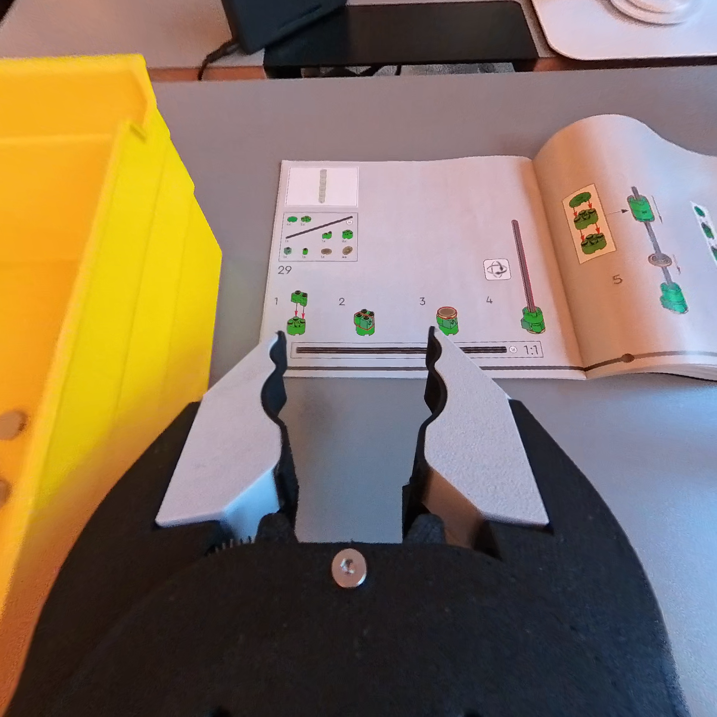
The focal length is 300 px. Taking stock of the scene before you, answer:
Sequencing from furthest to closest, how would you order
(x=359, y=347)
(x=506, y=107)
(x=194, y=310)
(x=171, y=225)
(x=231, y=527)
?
(x=506, y=107) > (x=359, y=347) > (x=194, y=310) > (x=171, y=225) > (x=231, y=527)

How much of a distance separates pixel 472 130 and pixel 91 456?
31.7cm

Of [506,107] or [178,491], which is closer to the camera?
[178,491]

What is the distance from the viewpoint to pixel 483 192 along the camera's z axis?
223mm

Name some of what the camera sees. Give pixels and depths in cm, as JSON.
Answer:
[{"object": "black stand", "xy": [407, 35], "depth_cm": 29.0}, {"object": "open instruction booklet", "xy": [427, 248], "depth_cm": 20.8}, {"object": "grey table", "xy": [388, 116], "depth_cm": 25.3}]

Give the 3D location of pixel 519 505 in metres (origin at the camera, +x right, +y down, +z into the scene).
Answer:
(0.034, 0.031, 0.063)

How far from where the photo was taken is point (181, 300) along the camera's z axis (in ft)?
0.47

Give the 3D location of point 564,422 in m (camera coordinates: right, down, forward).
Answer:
(0.117, 0.036, 0.170)

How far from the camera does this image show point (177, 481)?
6.9 cm

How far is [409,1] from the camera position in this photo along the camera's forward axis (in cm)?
30.9

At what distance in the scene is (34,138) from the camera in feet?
0.45

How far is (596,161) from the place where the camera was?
19.4 cm

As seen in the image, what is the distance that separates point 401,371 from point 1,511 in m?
0.22

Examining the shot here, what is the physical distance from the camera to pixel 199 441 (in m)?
0.08

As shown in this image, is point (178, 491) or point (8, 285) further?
point (8, 285)

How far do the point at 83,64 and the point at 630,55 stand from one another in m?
0.41

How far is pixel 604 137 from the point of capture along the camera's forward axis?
19.7cm

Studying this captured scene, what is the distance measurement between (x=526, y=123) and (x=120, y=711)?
0.36 m
